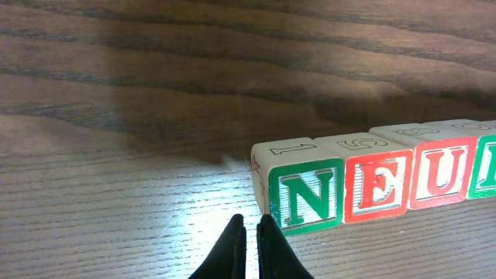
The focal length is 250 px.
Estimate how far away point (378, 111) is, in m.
0.126
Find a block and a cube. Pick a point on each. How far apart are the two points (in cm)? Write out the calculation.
Block: pixel (297, 167), depth ≈ 9.1 cm
Cube: pixel (443, 146), depth ≈ 10.2 cm
Difference across the image ≈ 6.2 cm
Depth difference = 10.2 - 9.1 = 1.1 cm
Straight-line distance = √(difference across the image² + depth difference²) = √(6.2² + 1.1²) = 6.3 cm
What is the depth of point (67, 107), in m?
0.097
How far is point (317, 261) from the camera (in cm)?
14.2
